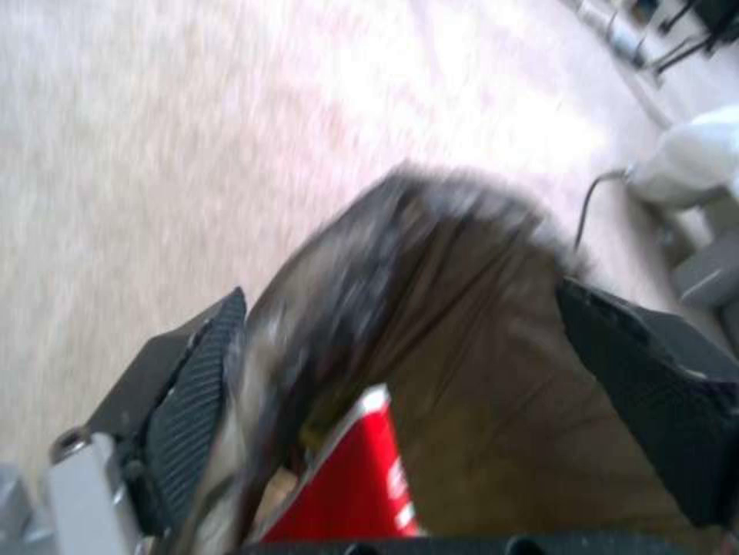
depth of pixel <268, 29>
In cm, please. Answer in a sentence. Pixel <268, 29> sits 56.1 centimetres from the camera.
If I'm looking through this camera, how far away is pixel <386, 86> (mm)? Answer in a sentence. Pixel <386, 86> appears at a camera distance of 654 millimetres.
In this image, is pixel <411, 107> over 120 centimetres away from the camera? No.
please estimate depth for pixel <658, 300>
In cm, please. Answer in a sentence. In this image, the depth of pixel <658, 300> is roughly 80.1 centimetres.
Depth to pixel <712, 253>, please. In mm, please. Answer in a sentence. Pixel <712, 253> has a depth from the camera of 758 millimetres.
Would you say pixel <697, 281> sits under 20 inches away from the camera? No.
